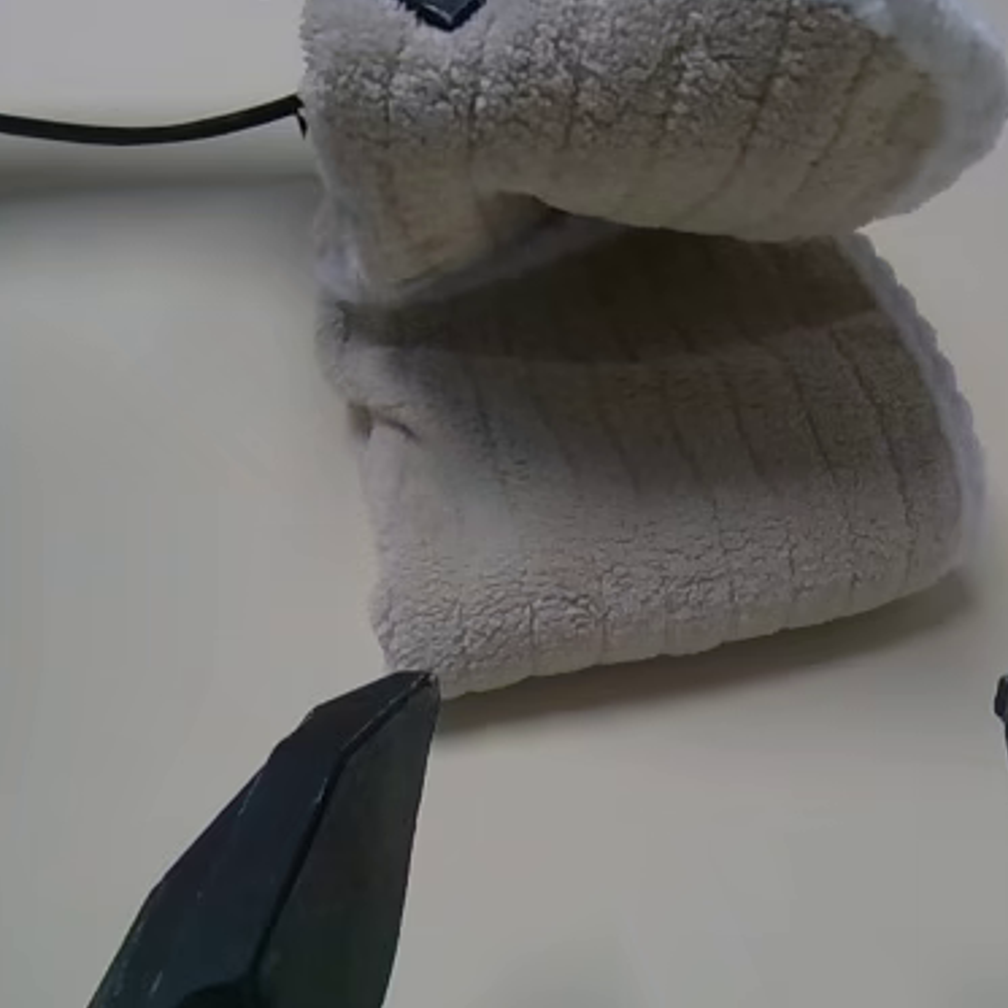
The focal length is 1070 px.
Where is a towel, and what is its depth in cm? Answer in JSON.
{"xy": [666, 420], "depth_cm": 24.3}
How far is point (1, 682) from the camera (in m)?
0.22
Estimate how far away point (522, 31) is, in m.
0.17
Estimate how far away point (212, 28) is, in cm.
44.8
